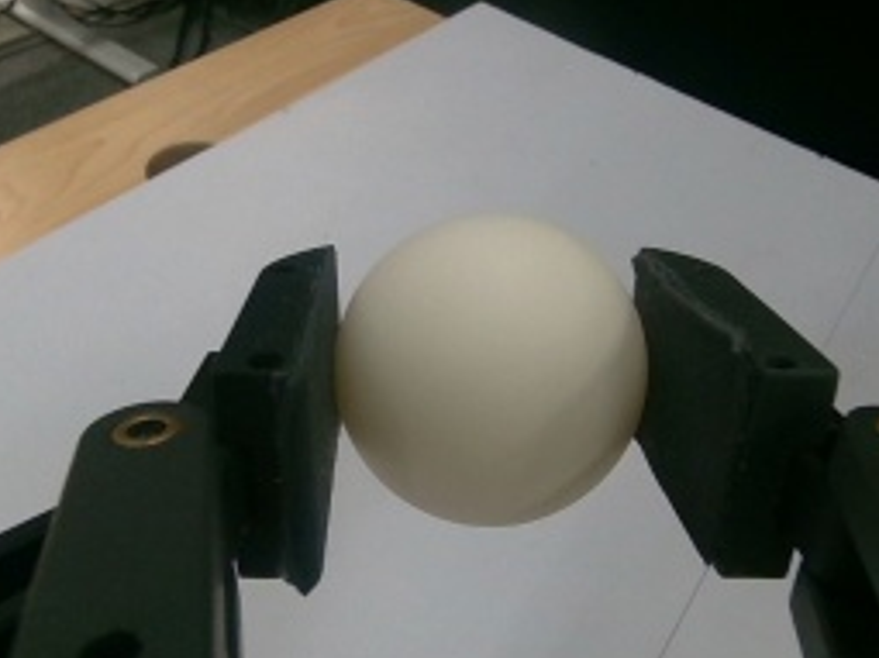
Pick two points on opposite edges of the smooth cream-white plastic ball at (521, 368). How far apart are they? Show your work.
Physical size: about 4.3 cm
Edge pixels: (339, 368), (646, 368)
Apparent size = 646 - 339 = 307 px
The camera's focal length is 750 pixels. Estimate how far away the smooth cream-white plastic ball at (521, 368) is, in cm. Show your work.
Distance from the camera = focal length * physical size / apparent size = 750 * 4.3 / 307 = 10.5 cm
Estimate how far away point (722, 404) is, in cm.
8.6
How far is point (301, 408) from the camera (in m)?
0.083
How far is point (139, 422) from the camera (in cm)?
7.8
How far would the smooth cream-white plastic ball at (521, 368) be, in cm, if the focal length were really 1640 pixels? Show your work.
Distance from the camera = focal length * physical size / apparent size = 1640 * 4.3 / 307 = 23.0 cm
